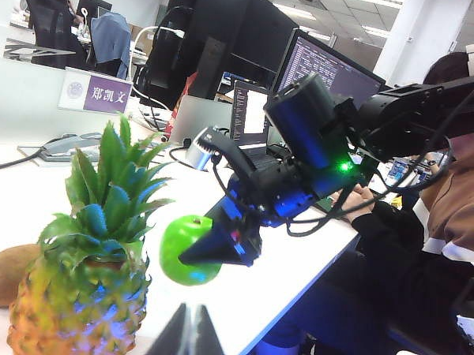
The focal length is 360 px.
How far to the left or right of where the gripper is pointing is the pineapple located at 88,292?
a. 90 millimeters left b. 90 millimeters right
a
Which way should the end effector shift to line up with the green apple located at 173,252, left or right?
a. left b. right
a
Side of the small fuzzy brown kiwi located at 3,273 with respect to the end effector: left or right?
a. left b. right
a
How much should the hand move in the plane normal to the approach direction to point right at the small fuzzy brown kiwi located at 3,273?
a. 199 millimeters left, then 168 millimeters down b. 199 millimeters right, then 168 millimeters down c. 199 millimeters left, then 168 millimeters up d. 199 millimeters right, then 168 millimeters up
a
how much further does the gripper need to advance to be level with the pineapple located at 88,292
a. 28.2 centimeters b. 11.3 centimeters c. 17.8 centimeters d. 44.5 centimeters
b
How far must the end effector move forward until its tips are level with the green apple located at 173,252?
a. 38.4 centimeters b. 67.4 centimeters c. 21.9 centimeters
c
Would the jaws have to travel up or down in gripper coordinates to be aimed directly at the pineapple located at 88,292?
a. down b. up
a
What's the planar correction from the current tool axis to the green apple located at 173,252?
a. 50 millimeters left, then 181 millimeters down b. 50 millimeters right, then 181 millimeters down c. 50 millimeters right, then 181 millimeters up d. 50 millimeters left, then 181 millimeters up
a
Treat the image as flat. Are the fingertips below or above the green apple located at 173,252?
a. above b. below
b
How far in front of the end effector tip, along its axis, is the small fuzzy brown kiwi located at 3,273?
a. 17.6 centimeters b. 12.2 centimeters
a
